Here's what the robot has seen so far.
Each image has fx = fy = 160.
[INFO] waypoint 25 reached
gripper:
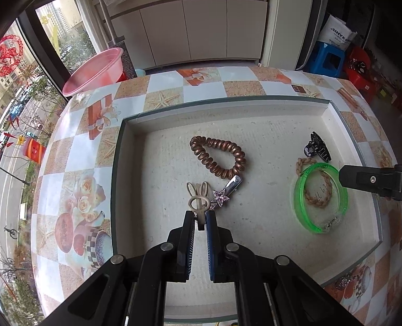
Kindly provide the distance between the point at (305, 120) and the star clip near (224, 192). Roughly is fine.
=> Roughly 16 centimetres in a straight line.
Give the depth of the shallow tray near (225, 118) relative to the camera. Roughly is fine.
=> It's roughly 19 centimetres from the lens.
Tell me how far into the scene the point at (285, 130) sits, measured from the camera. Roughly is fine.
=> Maybe 18 centimetres.
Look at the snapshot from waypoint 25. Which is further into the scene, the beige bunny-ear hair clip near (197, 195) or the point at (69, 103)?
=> I'd go with the point at (69, 103).
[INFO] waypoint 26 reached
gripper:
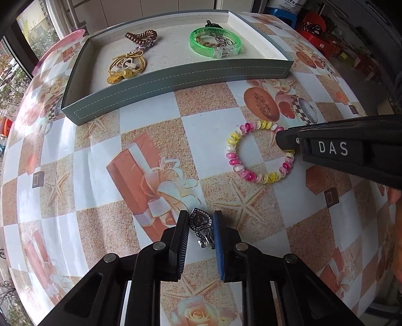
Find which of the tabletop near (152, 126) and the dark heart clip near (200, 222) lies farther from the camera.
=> The tabletop is farther.
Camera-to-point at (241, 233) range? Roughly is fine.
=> About 12 centimetres from the camera.
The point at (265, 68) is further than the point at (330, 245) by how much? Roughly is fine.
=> Looks like 5 centimetres.
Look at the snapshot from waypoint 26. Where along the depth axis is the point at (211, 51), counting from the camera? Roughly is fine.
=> Roughly 18 centimetres.
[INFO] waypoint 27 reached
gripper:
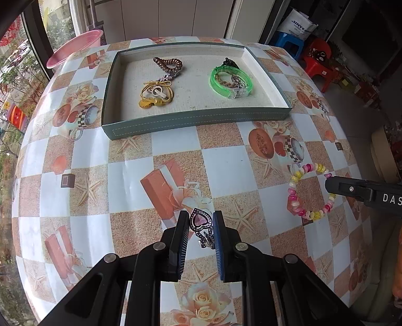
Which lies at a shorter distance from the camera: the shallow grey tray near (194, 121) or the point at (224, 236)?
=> The point at (224, 236) is nearer the lens.
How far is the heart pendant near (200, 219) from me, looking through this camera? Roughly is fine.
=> The heart pendant near (200, 219) sits about 12 centimetres away.
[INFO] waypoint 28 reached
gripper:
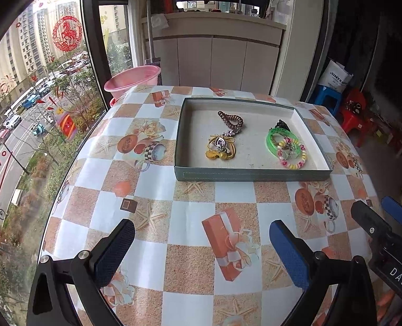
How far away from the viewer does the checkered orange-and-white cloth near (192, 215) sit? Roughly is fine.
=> Around 22 centimetres.
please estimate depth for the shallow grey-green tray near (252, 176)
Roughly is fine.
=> Close to 24 centimetres.
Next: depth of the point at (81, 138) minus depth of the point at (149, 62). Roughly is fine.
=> -31 centimetres, approximately.
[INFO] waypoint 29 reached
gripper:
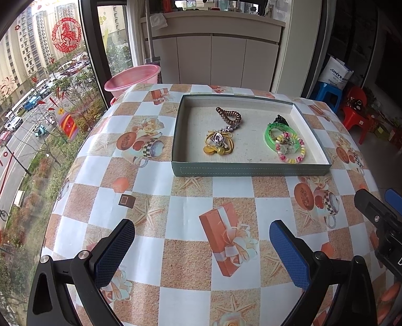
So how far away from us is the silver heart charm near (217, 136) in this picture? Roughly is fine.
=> I'd say 29 centimetres.
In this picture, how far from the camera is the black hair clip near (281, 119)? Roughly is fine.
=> It's about 32 centimetres away.
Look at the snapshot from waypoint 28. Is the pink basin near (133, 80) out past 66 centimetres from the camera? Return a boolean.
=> True
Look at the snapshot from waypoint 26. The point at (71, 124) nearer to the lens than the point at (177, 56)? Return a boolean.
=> True
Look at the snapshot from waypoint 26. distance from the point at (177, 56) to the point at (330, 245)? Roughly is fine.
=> Approximately 30 centimetres.
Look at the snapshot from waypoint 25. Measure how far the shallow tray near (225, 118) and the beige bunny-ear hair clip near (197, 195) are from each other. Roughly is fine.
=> I get 10 centimetres.
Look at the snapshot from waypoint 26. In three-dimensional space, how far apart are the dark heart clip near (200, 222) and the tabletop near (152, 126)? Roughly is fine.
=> 10 centimetres
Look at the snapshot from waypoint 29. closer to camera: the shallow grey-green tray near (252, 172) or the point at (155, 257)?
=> The point at (155, 257) is the nearer one.
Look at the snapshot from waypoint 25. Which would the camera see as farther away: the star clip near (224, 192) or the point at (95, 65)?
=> I think the point at (95, 65).
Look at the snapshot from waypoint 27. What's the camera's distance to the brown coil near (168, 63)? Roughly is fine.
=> I'd estimate 27 centimetres.
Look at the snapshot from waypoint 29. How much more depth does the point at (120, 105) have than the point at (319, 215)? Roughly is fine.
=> Approximately 18 centimetres.
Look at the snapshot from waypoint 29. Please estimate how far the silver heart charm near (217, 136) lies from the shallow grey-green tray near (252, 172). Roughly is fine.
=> They're about 9 centimetres apart.
